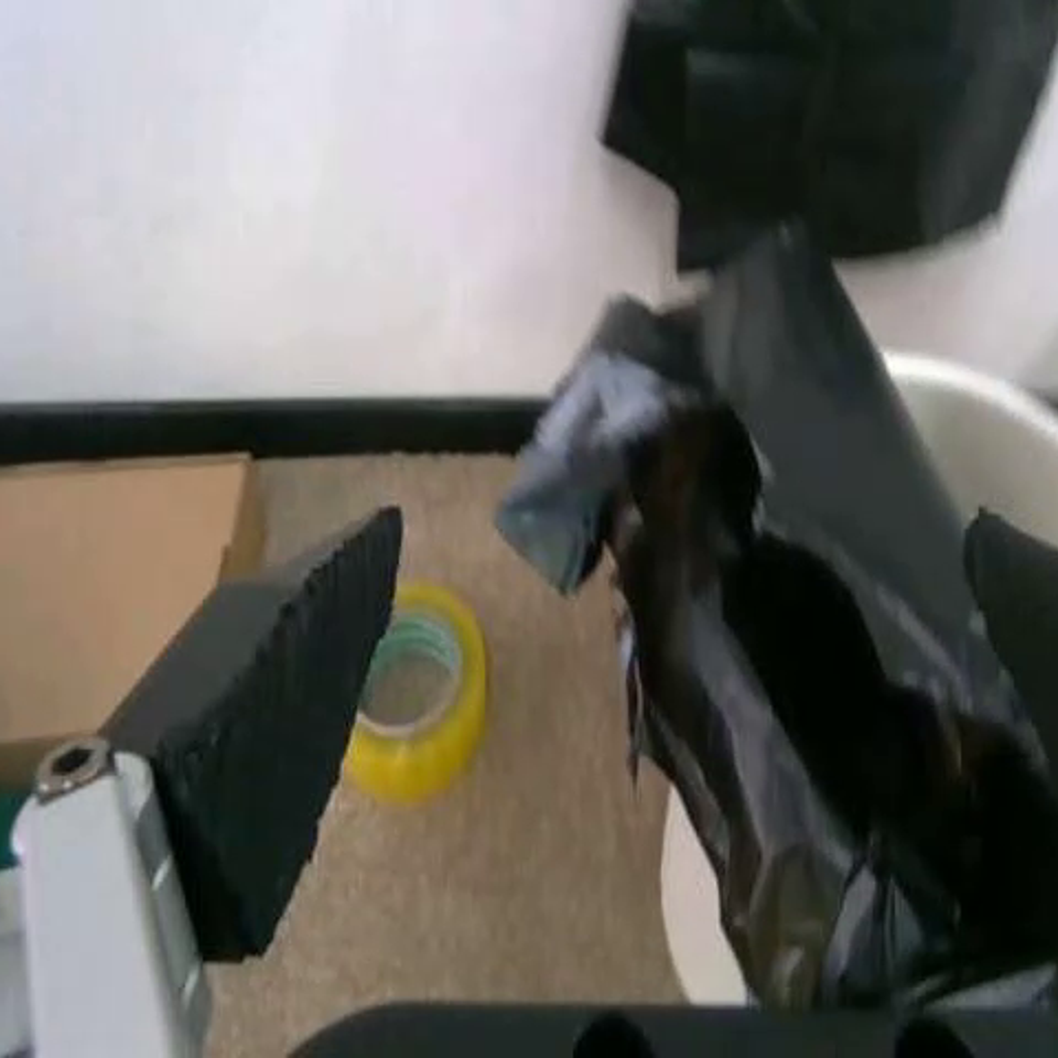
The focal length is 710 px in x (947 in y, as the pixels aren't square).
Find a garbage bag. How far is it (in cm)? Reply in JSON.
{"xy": [862, 120], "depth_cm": 48.6}
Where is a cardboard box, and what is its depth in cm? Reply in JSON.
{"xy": [65, 574], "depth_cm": 50.8}
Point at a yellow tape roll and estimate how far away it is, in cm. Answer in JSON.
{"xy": [408, 761], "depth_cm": 49.2}
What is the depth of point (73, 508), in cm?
53.4
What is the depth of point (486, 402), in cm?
65.7
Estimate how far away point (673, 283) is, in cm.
60.8
